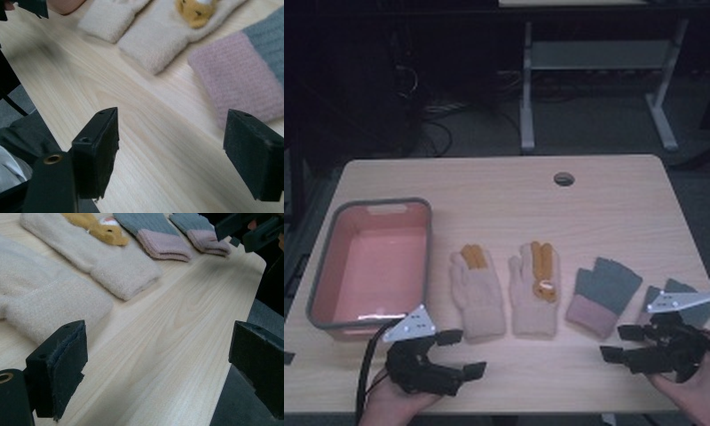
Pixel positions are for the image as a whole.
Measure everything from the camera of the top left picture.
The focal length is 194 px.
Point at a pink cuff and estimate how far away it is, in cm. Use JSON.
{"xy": [245, 76], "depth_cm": 15.1}
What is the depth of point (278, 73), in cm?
14.5
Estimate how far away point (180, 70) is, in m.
0.196
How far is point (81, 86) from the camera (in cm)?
23.7
